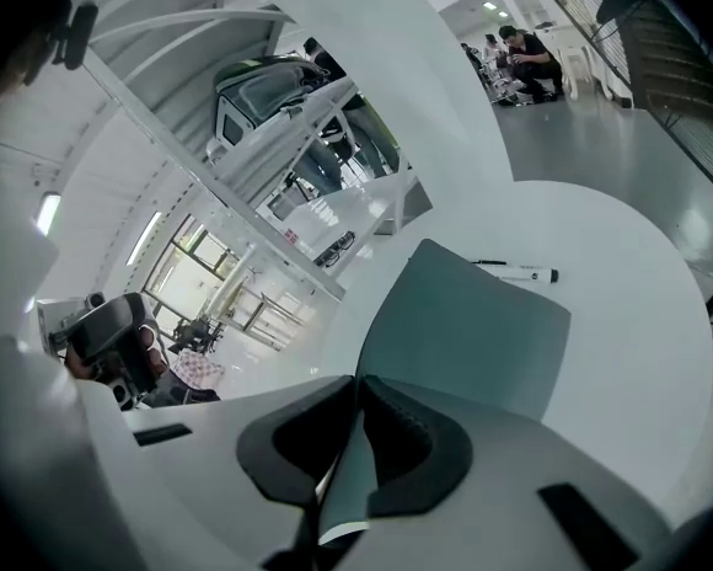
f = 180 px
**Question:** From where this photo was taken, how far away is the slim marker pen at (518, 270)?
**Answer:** about 158mm

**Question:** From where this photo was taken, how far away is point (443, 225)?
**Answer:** about 288mm

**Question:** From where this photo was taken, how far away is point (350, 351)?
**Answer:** about 265mm

